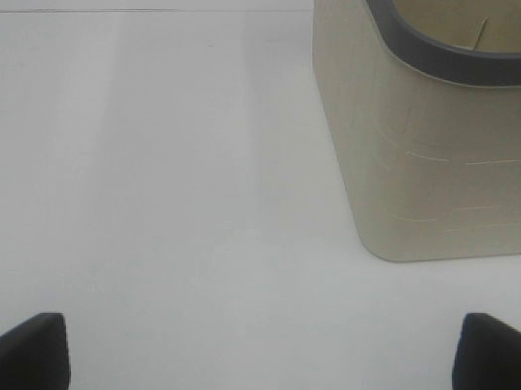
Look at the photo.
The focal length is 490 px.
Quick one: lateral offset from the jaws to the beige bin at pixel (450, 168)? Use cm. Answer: 12.6 centimeters to the right.
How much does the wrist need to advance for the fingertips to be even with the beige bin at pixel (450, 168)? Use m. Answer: 0.208 meters.
